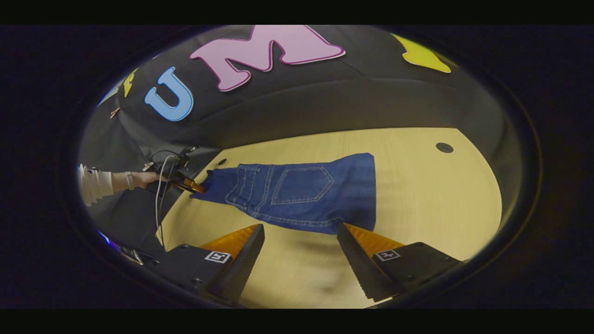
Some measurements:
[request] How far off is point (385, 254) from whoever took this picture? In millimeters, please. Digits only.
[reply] 65
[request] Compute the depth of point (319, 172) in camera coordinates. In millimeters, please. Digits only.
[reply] 330
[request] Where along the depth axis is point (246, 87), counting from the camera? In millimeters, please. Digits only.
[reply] 305
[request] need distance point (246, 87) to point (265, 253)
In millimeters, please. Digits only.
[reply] 493
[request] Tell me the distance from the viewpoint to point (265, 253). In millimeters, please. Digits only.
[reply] 246
